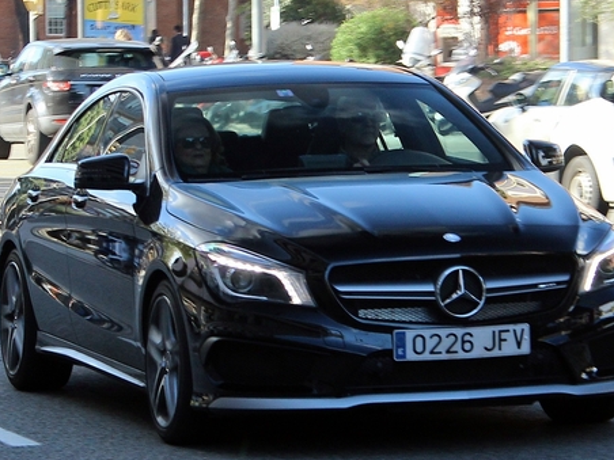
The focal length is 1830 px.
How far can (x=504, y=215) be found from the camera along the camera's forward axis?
6.63 meters

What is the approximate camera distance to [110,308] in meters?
7.40

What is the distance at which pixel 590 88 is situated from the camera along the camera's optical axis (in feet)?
62.9

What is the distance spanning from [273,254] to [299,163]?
3.60 feet

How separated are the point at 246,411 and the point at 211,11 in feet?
237

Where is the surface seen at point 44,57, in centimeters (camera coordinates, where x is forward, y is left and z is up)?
(2628, 376, 247)

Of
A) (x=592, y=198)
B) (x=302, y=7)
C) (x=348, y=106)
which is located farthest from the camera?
(x=302, y=7)

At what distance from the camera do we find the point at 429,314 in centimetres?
627

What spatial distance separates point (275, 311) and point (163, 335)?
71 cm

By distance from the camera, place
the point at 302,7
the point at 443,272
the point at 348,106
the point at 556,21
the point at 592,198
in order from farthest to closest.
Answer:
the point at 302,7 → the point at 556,21 → the point at 592,198 → the point at 348,106 → the point at 443,272

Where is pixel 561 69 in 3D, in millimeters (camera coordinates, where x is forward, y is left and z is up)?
(20005, -2777, 1748)

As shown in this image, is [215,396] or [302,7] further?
[302,7]

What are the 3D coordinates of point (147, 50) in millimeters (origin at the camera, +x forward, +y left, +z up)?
(26270, 2283, 2565)

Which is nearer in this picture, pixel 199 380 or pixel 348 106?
pixel 199 380

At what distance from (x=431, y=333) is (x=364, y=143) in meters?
1.42

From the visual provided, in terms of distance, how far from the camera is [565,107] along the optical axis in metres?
19.1

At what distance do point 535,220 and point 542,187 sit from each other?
0.52 m

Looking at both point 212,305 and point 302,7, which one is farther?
point 302,7

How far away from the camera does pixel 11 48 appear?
7600 centimetres

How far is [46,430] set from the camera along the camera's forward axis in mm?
7302

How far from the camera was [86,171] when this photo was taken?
7.26 metres

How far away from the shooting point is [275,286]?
625cm

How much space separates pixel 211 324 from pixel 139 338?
2.42 feet
